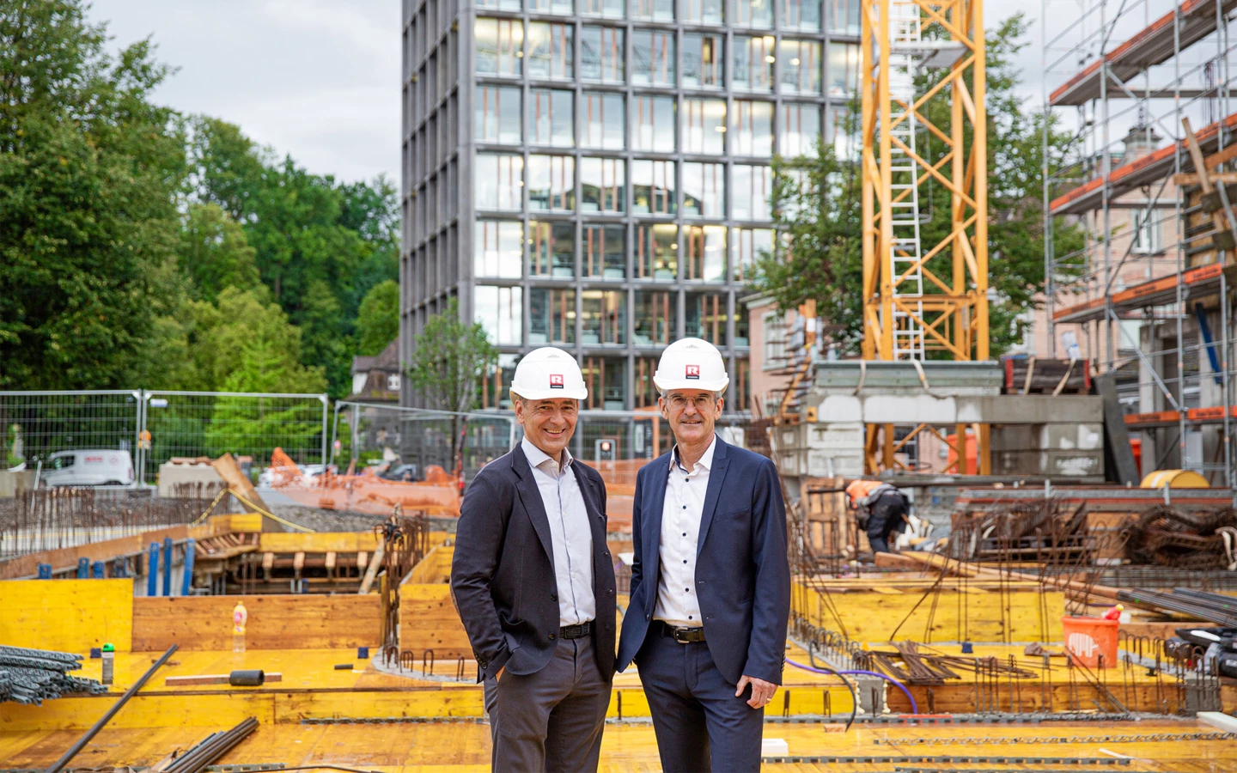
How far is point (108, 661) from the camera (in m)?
9.875
